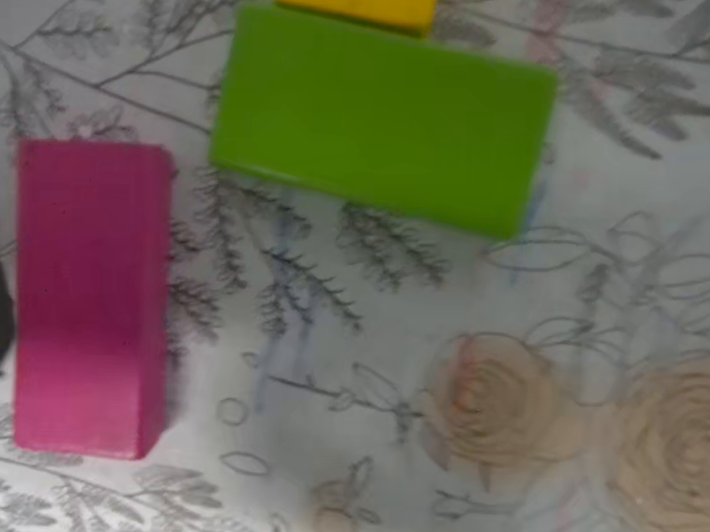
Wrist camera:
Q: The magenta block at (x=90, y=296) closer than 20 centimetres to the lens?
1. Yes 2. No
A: 1
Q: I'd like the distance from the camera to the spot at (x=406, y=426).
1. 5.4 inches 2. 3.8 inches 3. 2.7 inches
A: 1
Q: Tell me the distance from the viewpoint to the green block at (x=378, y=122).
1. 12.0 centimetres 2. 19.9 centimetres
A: 1
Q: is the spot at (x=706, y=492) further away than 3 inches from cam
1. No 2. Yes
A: 2
